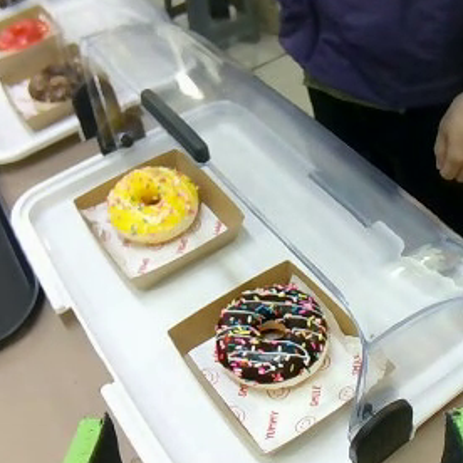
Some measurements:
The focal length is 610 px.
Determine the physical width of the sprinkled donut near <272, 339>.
approx. 90 mm
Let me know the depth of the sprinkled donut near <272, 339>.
approx. 482 mm
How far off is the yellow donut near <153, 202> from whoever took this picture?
approx. 612 mm
